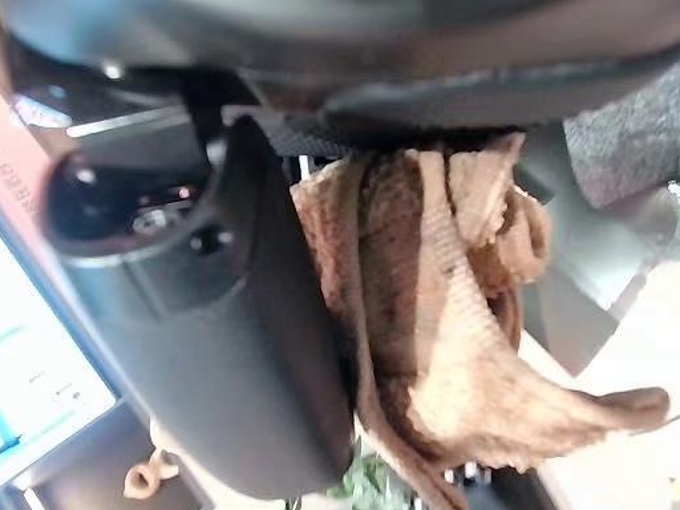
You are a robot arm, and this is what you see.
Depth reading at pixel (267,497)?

Around 10 cm

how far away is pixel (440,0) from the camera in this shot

Around 4 cm

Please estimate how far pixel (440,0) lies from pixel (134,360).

Around 7 cm

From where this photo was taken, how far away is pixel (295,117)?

Around 6 cm

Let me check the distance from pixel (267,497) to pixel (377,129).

Around 9 cm

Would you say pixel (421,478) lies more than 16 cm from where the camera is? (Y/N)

N

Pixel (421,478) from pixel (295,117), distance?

Around 8 cm

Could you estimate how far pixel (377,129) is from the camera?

Around 7 cm

